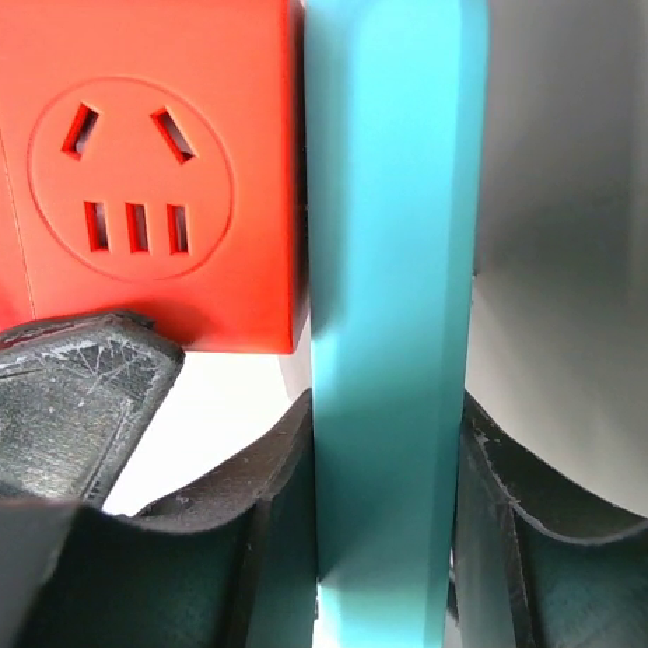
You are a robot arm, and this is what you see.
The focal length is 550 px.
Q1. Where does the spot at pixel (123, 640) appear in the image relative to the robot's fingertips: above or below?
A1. below

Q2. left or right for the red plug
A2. left

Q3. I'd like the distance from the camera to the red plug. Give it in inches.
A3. 3.0

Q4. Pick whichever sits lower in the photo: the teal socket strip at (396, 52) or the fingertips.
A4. the fingertips

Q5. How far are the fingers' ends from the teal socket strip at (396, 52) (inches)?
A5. 3.6

